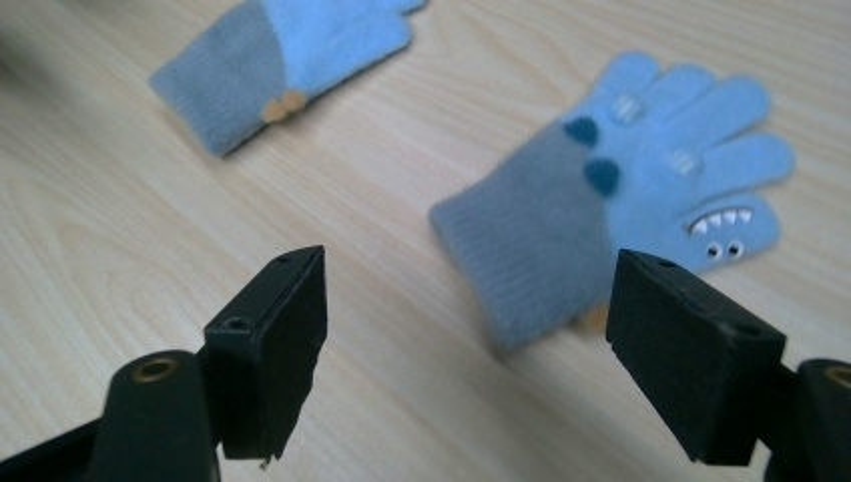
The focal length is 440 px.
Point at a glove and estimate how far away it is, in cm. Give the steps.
Position in the image: (633, 175)
Edges: (448, 248), (741, 133)
Apparent size = √((741 − 448)² + (248 − 133)²) = 315 px
Actual size ≈ 11.8 cm
Depth = focal length × actual size ÷ apparent size = 440 × 11.8 ÷ 315 = 16.5 cm
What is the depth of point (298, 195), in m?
0.180
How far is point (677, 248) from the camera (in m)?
0.143
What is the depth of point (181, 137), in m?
0.200
